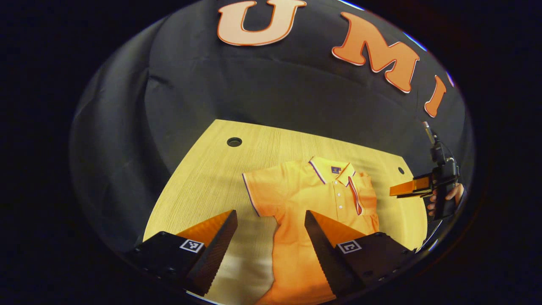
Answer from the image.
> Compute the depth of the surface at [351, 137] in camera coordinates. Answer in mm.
582 mm.
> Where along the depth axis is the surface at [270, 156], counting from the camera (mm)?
476 mm.
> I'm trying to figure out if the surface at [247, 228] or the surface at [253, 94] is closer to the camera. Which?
The surface at [247, 228].
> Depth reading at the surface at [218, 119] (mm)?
600 mm.
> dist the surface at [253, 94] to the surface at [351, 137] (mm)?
509 mm.
